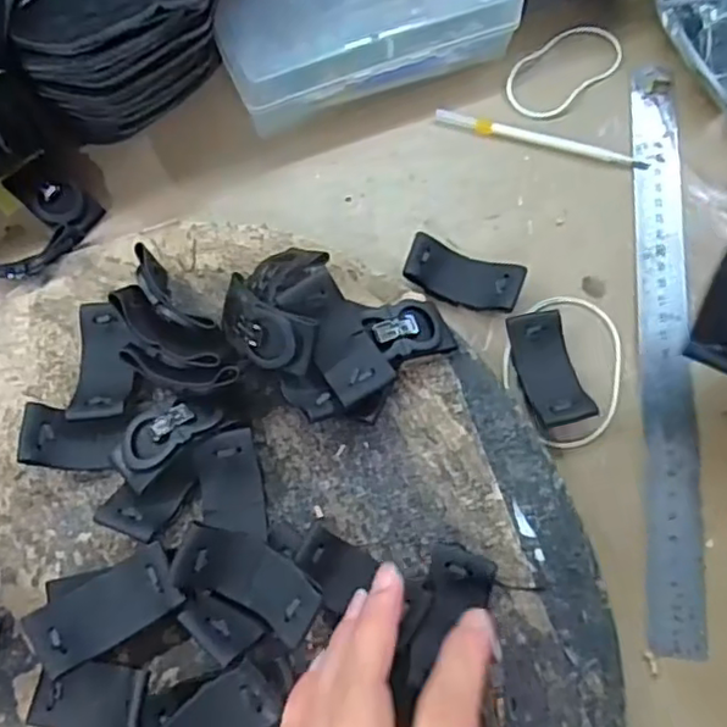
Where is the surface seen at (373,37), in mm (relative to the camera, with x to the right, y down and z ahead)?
(5, -167, 368)

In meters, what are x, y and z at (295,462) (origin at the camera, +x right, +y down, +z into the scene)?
(-0.030, 0.044, 0.328)

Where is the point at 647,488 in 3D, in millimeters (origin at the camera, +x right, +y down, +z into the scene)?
(130, 57, 337)

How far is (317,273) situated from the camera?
1.061 feet

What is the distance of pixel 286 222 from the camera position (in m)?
0.381

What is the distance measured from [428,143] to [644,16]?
0.504ft

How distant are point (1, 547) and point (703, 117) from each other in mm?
420

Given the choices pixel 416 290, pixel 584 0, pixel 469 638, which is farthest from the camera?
pixel 584 0

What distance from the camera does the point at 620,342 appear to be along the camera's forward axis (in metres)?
0.365

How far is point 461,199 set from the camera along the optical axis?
0.390 m

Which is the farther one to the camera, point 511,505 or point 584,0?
point 584,0

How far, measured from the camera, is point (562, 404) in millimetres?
340

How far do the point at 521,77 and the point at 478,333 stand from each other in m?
0.159

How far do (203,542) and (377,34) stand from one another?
10.31 inches

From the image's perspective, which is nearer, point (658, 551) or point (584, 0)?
point (658, 551)

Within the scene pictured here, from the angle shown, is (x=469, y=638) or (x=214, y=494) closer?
(x=469, y=638)

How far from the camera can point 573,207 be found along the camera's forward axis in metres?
0.389

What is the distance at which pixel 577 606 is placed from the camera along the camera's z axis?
310 mm

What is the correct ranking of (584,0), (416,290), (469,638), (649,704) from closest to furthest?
(469,638) < (649,704) < (416,290) < (584,0)

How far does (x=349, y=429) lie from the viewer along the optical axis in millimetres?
332

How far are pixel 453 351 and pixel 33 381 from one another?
197 millimetres

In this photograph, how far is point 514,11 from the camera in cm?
38.6

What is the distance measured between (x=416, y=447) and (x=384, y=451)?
15 millimetres
